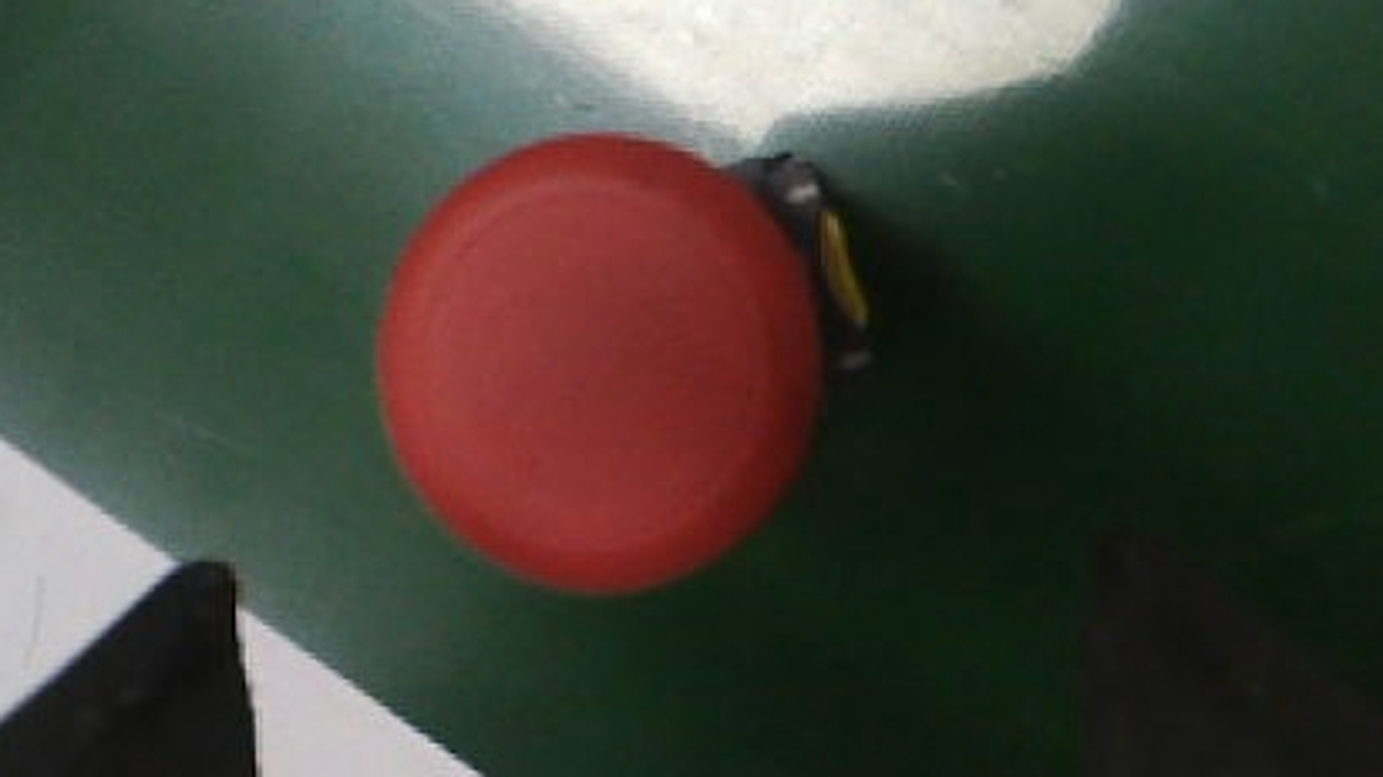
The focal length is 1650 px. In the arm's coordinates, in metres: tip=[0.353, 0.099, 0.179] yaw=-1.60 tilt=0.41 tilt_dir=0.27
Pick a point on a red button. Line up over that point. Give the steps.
Red button: pixel (604, 351)
Spot straight below the gripper: (789, 499)
Gap right in the image ≈ -0.010 m
Gap up in the image ≈ 0.023 m
Image right, in the arm's axes = (cos(yaw), sin(yaw)) = (cos(-1.60), sin(-1.60)) = (-0.029, -1.000)
Image up, in the arm's axes = (-sin(yaw), cos(yaw)) = (1.000, -0.029)
Move = gap right * image right + gap up * image up = -0.010 * (-0.029, -1.000) + 0.023 * (1.000, -0.029) = (0.023, 0.009) m
Goal = tip + move = (0.353, 0.099) + (0.023, 0.009) = (0.376, 0.108) m
Distance to move = sqrt(0.023^2 + 0.009^2) = 0.025 m
Lined up before moving (within 0.02 m)? 0.025 >= 0.02, so no
